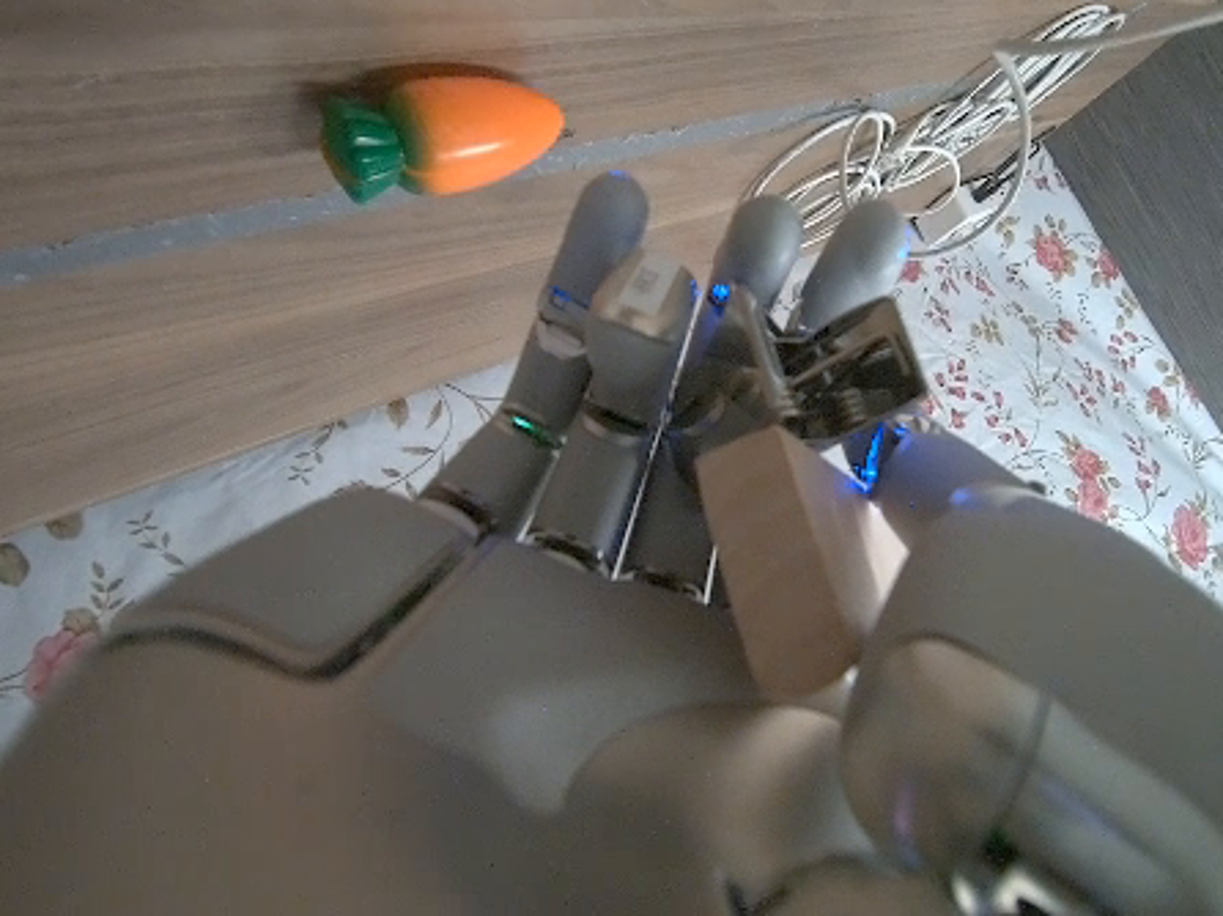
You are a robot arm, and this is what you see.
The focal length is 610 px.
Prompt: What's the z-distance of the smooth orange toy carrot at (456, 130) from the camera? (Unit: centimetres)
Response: Around 22.4 cm.

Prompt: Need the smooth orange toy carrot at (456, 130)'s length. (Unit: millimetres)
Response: I'd guess 90 mm.

